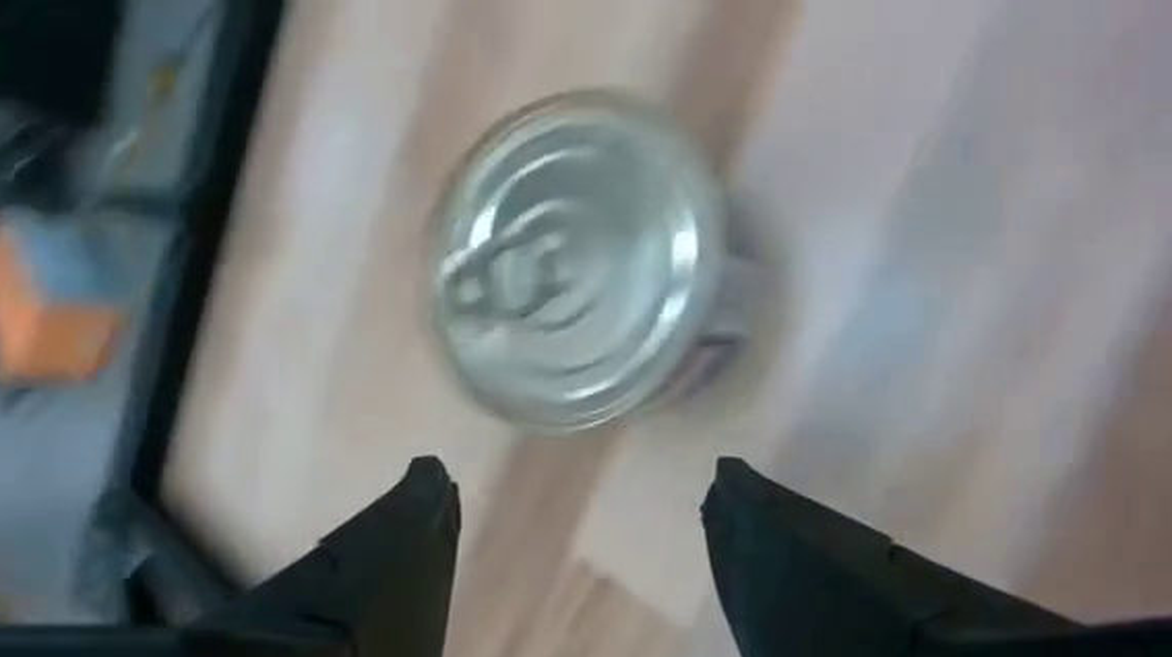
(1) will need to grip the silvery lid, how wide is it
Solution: 76 millimeters.
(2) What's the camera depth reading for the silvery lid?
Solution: 164 millimeters.
